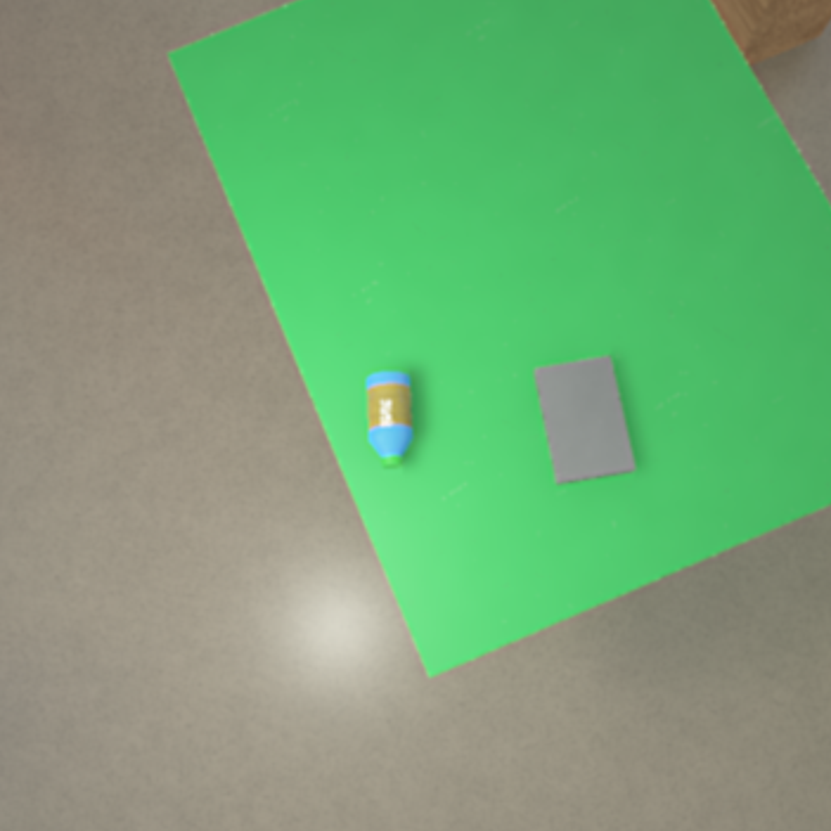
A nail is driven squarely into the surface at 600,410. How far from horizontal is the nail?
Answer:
90°
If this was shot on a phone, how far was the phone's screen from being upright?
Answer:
74°
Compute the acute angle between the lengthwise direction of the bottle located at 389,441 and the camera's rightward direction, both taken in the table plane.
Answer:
87°
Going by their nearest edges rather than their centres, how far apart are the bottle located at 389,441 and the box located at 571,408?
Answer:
0.180 meters
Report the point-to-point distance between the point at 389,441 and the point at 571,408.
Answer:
0.264 meters
